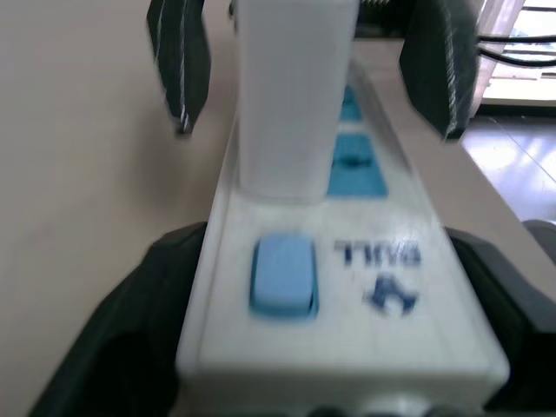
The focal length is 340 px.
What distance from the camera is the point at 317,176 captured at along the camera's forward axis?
85mm

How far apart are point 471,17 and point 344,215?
6.2 cm

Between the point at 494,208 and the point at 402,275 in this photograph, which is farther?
the point at 494,208

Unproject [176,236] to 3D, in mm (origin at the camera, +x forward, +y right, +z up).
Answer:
(82, -24, -6)

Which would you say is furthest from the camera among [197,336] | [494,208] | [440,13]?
[494,208]

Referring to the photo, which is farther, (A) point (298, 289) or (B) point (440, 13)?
(B) point (440, 13)

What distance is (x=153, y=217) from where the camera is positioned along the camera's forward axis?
0.13 metres

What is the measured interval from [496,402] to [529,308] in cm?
1.9

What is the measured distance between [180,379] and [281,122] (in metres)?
0.06

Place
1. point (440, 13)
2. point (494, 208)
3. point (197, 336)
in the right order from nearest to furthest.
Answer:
point (197, 336)
point (440, 13)
point (494, 208)

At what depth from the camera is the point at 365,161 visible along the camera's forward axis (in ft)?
0.33

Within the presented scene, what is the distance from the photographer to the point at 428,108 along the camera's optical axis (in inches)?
3.92

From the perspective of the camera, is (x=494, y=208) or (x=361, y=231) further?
(x=494, y=208)

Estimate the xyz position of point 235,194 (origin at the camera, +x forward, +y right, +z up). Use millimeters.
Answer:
(92, -11, 4)

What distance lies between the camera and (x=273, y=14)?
0.209ft

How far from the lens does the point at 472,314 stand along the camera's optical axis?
0.215ft

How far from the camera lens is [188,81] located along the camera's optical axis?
0.09 m

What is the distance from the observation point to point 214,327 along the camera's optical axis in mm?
64

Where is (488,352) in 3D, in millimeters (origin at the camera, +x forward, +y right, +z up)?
(61, 38, -26)

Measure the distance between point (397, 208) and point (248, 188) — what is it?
3.8 cm

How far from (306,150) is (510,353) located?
0.06 m

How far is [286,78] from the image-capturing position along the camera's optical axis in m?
0.07
